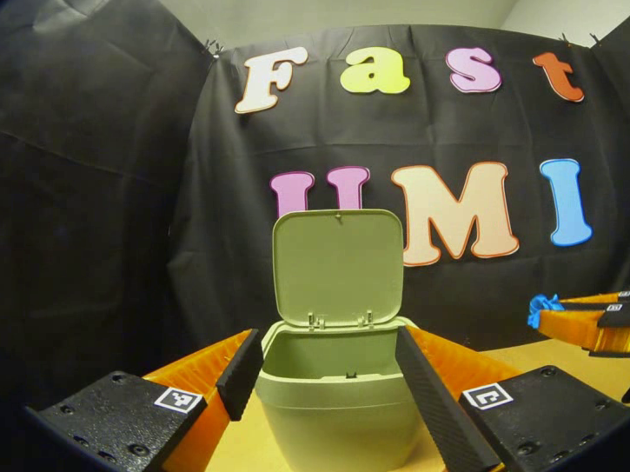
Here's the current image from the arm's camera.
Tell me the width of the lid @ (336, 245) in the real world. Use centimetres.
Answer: 18.4 centimeters
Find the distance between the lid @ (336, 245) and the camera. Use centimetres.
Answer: 37.8 centimeters
